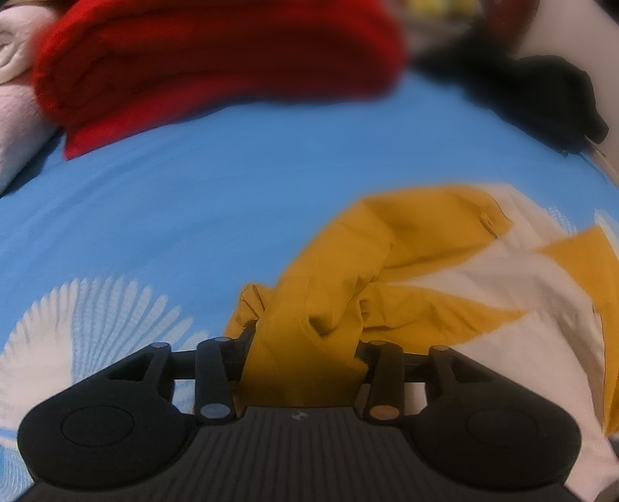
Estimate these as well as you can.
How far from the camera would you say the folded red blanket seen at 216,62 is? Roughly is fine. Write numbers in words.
Twenty-nine centimetres
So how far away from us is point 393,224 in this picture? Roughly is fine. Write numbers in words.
Seventeen centimetres
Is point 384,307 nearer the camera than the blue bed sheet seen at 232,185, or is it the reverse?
Point 384,307
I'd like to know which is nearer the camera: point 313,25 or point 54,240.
Point 54,240
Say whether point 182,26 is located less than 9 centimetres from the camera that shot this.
No
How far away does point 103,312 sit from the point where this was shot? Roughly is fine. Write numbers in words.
Nineteen centimetres
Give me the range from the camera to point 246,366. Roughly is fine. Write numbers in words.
Ten centimetres
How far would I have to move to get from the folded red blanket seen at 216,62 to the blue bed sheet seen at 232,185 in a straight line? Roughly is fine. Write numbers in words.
Eighteen centimetres
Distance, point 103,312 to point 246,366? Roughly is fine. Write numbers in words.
Eighteen centimetres
